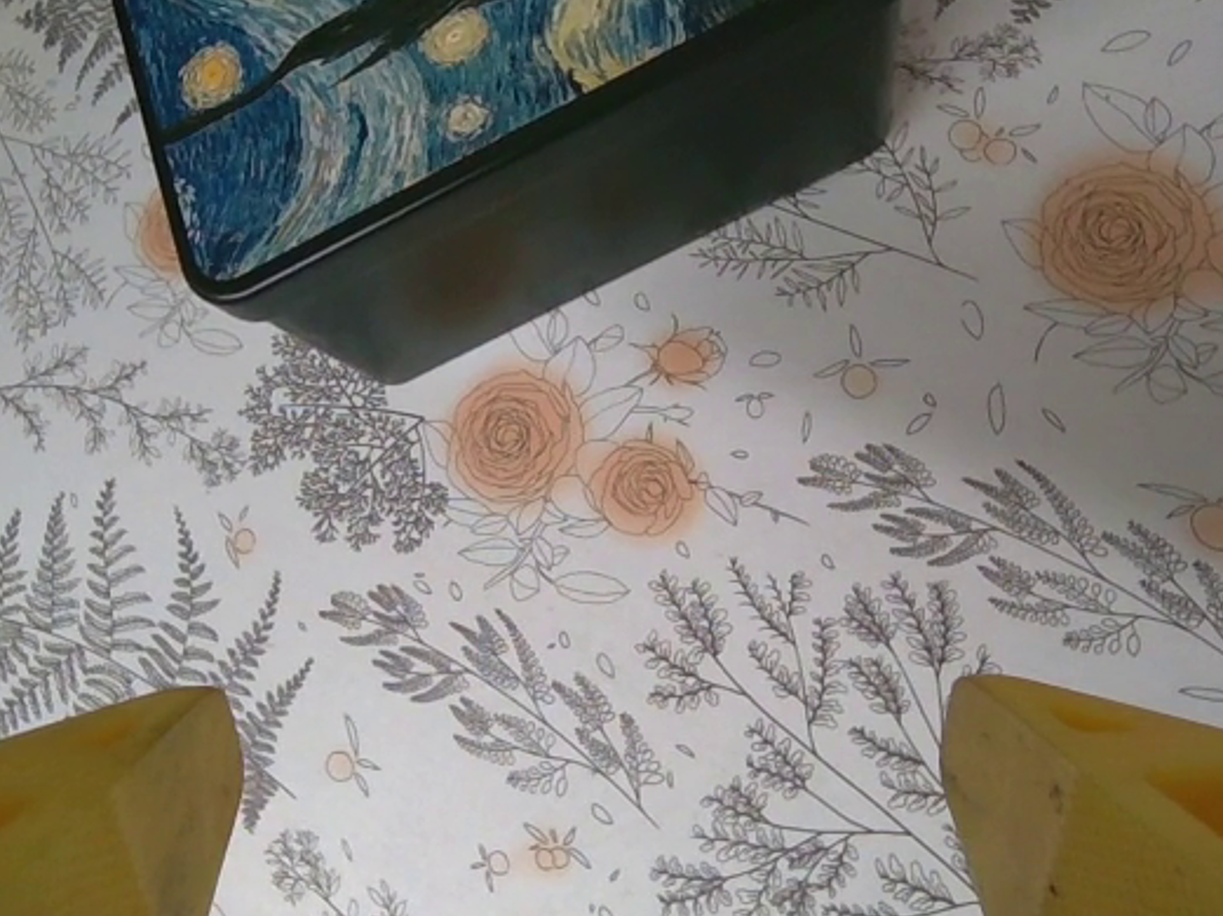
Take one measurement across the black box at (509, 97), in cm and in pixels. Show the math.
Actual size ~ 18.7 cm
Endpoints: (139, 97), (888, 97)
Size in pixels = 888 - 139 = 749 px
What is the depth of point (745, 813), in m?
0.23
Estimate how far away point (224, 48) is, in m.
0.22
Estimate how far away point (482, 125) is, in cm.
19.6
